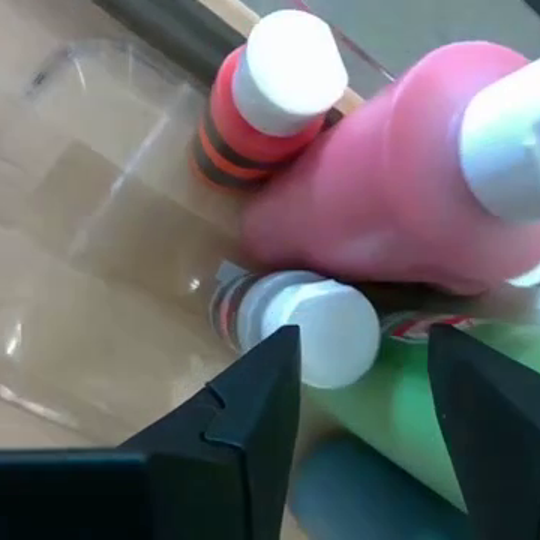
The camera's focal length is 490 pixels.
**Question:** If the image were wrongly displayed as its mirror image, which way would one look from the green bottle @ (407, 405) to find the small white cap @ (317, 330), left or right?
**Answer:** Right

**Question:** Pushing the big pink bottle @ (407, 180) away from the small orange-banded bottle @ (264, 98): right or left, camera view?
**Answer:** Right

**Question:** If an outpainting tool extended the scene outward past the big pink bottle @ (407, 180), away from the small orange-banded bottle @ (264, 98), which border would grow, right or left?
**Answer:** Right

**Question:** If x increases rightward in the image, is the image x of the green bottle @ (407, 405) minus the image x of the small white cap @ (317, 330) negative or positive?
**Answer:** Positive

